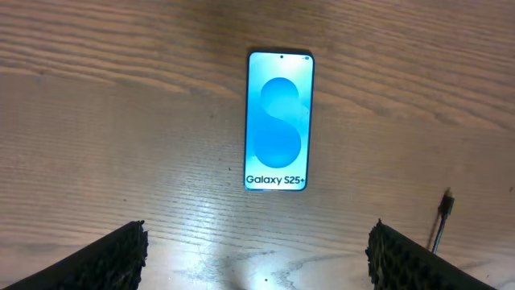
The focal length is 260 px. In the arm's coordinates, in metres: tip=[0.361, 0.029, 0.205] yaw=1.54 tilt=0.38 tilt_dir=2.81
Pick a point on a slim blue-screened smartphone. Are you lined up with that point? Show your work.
Slim blue-screened smartphone: pixel (282, 69)
Going straight down, the gripper lands at: (237, 156)
Gap right in the image ~ 0.049 m
Gap up in the image ~ 0.099 m
Image right, in the arm's axes = (cos(yaw), sin(yaw)) = (cos(1.54), sin(1.54)) = (0.031, 1.000)
Image up, in the arm's axes = (-sin(yaw), cos(yaw)) = (-1.000, 0.031)
Move = gap right * image right + gap up * image up = 0.049 * (0.031, 1.000) + 0.099 * (-1.000, 0.031) = (-0.097, 0.052) m
Goal = tip + move = (0.361, 0.029) + (-0.097, 0.052) = (0.264, 0.081) m
Length of the move = sqrt((-0.097)**2 + 0.052**2) = 0.110 m
Lined up (within 0.02 m)? 0.110 >= 0.02, so no
